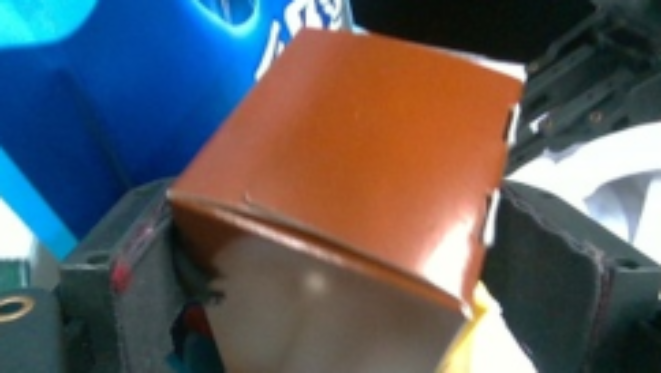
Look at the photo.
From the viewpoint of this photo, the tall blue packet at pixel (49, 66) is 7.3 centimeters away.
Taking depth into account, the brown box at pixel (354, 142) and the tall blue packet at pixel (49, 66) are 5.2 centimeters apart.
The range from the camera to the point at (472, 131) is 8.7 centimeters.
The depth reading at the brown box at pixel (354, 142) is 8.3 centimeters.
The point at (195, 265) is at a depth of 8.3 centimeters.
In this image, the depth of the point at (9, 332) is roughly 5.7 centimeters.
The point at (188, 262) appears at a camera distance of 8.3 centimeters.
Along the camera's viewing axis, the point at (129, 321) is 6.8 centimeters out.
